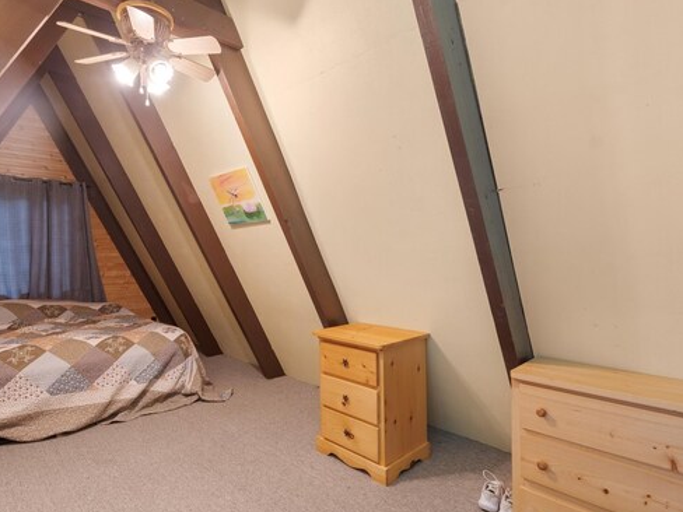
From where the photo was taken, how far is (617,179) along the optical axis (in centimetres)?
140

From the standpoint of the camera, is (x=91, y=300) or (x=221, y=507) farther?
(x=91, y=300)

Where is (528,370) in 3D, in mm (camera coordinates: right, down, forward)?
(706, 434, 1679)

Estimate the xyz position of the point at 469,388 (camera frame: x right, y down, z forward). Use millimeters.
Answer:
(657, 686, 2267)

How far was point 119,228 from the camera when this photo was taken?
4722 mm

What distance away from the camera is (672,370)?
1554 millimetres

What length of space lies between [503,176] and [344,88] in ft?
2.51

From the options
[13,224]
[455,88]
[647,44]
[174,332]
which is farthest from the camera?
[13,224]

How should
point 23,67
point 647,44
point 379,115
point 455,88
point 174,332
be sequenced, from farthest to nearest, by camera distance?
point 174,332
point 23,67
point 379,115
point 455,88
point 647,44

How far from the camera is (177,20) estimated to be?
1849 mm

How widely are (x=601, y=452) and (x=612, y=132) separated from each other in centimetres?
104

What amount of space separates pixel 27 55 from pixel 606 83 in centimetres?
277

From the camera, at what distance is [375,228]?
2.13m

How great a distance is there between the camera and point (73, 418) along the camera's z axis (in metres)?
2.53

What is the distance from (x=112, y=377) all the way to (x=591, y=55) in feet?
9.91

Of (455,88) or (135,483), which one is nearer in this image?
(455,88)

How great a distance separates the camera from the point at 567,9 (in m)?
1.25

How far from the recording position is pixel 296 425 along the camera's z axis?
8.59 feet

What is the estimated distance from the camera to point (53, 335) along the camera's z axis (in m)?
2.86

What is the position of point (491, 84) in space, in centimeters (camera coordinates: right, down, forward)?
(51, -59, 147)

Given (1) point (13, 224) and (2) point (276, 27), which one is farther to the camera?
(1) point (13, 224)

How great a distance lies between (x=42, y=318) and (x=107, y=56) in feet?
10.4

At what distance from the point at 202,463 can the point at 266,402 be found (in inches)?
34.6
